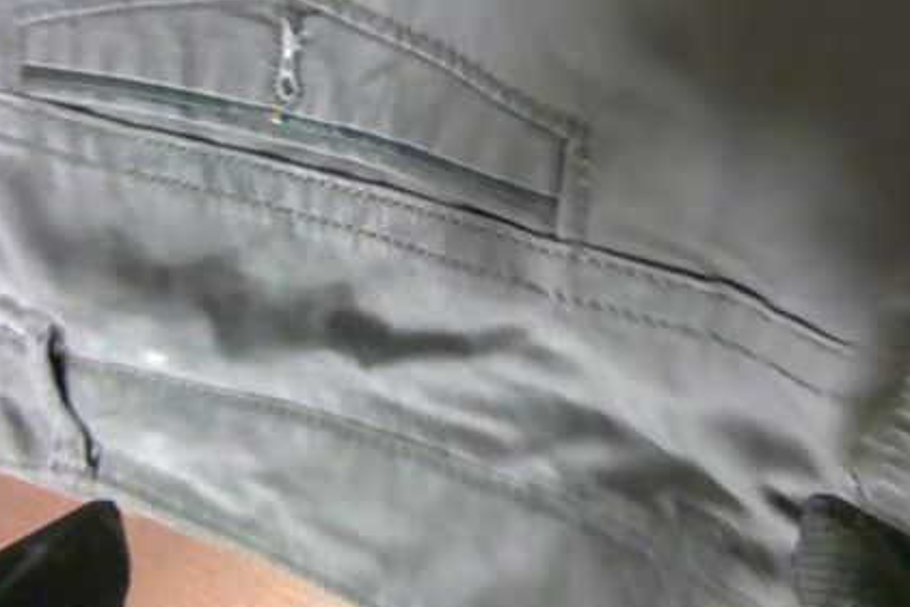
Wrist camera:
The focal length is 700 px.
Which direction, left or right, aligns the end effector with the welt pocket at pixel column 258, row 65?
left
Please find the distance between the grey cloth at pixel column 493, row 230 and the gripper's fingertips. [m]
0.072 m
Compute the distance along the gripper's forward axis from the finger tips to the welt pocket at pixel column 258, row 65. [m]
0.089 m
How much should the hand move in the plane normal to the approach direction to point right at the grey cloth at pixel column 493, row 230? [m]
0.008 m right, then 0.023 m up
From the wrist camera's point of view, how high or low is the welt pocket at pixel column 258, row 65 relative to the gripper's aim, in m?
0.054 m up
